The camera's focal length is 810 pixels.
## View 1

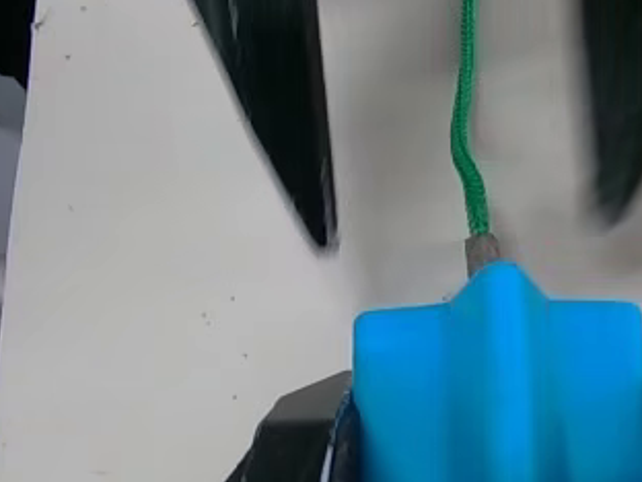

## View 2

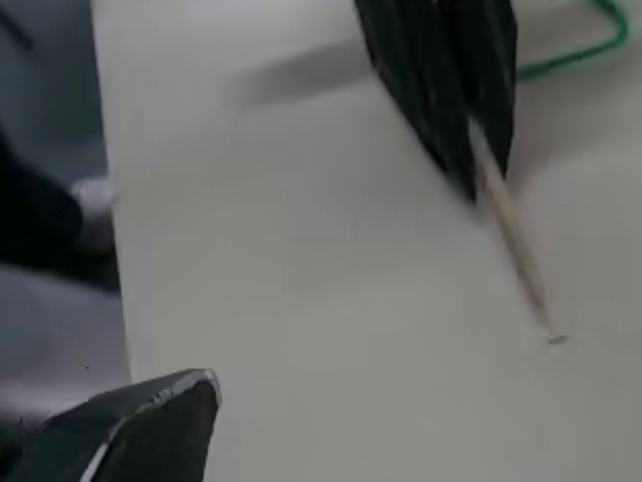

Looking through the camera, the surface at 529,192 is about 19.7 cm away.
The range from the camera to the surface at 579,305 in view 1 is 8.2 cm.
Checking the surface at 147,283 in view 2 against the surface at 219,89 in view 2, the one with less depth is the surface at 147,283 in view 2.
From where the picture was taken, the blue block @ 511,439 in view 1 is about 7.1 cm away.
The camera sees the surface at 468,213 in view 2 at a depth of 19.9 cm.
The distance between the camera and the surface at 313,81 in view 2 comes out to 23.8 cm.
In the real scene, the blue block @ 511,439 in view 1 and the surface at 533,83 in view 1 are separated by 6.5 cm, point to point.
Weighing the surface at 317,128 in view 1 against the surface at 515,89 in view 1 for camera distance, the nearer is the surface at 317,128 in view 1.
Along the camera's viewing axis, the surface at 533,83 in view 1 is 11.9 cm out.
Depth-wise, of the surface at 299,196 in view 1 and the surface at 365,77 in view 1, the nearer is the surface at 299,196 in view 1.
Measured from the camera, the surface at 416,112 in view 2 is 19.5 cm away.
